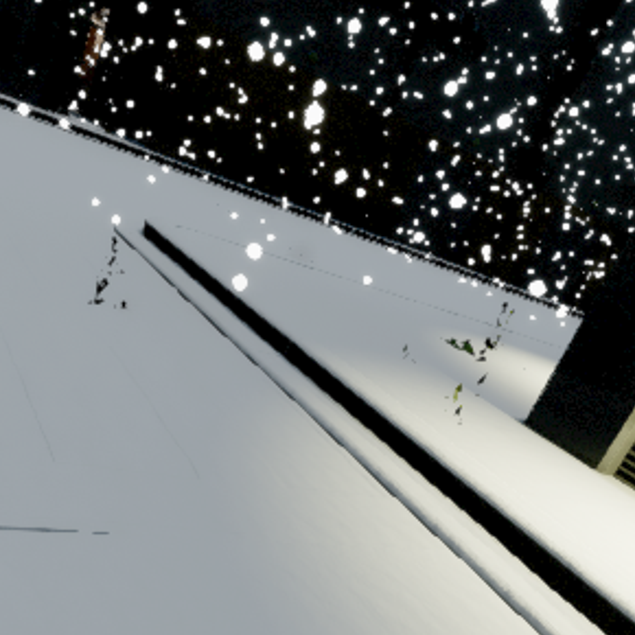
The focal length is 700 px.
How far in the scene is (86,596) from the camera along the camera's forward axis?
2.41 m

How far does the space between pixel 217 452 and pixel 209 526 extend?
92cm

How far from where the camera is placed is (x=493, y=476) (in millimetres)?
4901

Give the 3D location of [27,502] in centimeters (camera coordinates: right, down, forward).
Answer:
(-126, 80, 283)

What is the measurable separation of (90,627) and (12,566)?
0.41 meters

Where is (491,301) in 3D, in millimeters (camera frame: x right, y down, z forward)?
(6257, -338, 27156)

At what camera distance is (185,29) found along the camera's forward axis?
28.2 meters

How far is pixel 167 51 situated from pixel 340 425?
93.4ft

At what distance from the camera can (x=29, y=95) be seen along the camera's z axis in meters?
25.8

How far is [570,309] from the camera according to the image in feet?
136

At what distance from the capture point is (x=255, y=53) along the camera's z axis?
611 cm

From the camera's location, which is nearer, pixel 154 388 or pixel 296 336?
pixel 154 388

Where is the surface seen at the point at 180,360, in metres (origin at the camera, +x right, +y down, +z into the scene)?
(-1.12, 0.37, 5.62)

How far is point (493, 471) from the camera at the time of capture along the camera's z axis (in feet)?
16.9

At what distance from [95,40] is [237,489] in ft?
187

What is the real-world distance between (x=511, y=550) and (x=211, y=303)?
448 centimetres

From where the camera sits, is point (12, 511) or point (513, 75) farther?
point (513, 75)

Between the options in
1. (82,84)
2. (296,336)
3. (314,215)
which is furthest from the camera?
(82,84)

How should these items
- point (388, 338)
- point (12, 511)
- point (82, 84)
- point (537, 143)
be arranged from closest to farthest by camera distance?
point (12, 511) → point (388, 338) → point (537, 143) → point (82, 84)

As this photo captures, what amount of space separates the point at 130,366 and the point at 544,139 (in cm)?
3784

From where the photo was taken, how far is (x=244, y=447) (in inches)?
174

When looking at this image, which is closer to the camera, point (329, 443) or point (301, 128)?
point (329, 443)

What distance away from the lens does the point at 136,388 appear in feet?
15.1
